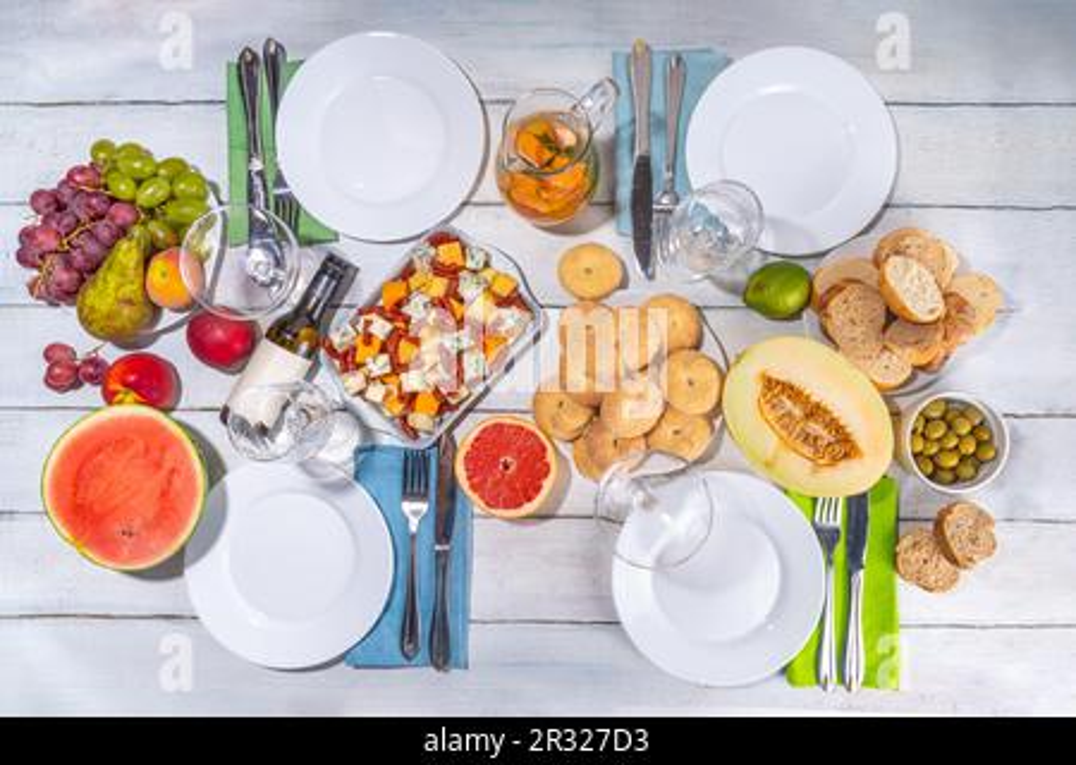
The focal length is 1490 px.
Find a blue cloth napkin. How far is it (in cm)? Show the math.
Pixel: (460, 565)
Opposite edges: (402, 448), (424, 665)
Span in the image = √((424 - 402)² + (665 - 448)²) = 218 px
Real span ≈ 22.3 cm
Distance = focal length × real span / span in the image = 1490 × 22.3 / 218 = 152.4 cm
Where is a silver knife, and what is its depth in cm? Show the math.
Pixel: (642, 158)
Opposite edges: (639, 41), (649, 278)
Span in the image = √((649 - 639)² + (278 - 41)²) = 237 px
Real span ≈ 24.2 cm
Distance = focal length × real span / span in the image = 1490 × 24.2 / 237 = 152.1 cm
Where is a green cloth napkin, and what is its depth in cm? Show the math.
Pixel: (871, 598)
Opposite edges: (842, 680), (878, 481)
Span in the image = √((878 - 842)² + (680 - 481)²) = 202 px
Real span ≈ 20.4 cm
Distance = focal length × real span / span in the image = 1490 × 20.4 / 202 = 150.5 cm
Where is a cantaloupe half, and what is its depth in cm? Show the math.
Pixel: (807, 417)
Opposite edges: (737, 359), (881, 476)
Span in the image = √((881 - 737)² + (476 - 359)²) = 186 px
Real span ≈ 17.9 cm
Distance = focal length × real span / span in the image = 1490 × 17.9 / 186 = 143.4 cm
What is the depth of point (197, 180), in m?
1.531
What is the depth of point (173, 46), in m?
1.581
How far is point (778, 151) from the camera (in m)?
1.526
